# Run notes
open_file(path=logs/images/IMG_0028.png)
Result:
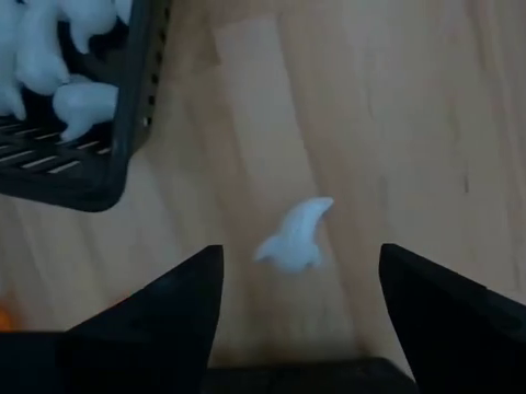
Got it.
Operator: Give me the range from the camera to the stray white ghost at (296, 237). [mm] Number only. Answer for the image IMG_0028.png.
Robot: 139
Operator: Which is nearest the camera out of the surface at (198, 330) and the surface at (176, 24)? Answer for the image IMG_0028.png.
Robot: surface at (198, 330)
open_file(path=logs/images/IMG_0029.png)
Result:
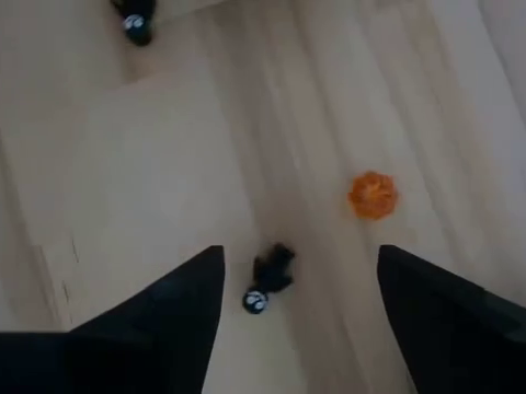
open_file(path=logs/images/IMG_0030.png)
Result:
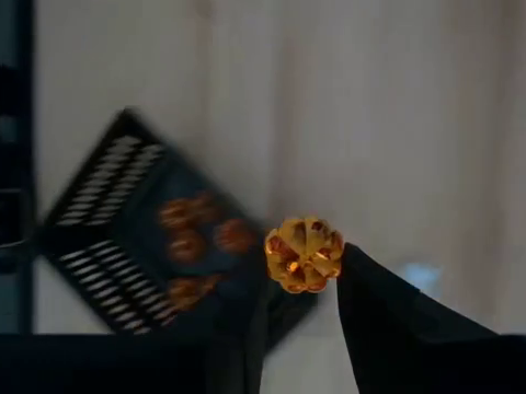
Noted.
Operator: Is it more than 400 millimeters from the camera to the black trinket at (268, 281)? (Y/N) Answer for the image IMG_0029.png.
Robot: N.
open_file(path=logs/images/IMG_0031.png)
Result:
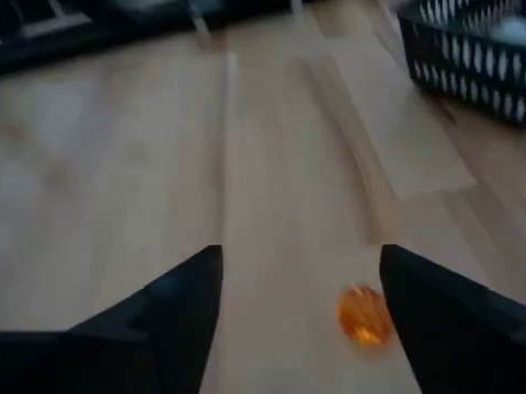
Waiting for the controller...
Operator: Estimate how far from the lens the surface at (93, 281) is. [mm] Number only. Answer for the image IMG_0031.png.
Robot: 188
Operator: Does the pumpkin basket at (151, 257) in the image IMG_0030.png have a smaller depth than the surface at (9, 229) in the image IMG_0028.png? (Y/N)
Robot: N.
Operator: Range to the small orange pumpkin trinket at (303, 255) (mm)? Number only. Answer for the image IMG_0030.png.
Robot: 99
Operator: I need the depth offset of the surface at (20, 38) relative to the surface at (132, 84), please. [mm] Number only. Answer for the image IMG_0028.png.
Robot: 36
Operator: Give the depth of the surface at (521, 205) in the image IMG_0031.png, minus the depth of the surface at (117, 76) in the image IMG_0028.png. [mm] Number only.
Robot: 39
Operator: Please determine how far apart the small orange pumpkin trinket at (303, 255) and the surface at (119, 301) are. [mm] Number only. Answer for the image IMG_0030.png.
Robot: 168
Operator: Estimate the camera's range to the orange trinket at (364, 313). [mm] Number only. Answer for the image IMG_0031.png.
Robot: 147
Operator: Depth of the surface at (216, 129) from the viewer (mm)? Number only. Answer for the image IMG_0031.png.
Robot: 265
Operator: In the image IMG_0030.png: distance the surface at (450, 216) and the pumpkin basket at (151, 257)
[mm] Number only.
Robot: 199
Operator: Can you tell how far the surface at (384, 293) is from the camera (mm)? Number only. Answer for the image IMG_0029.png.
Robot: 100
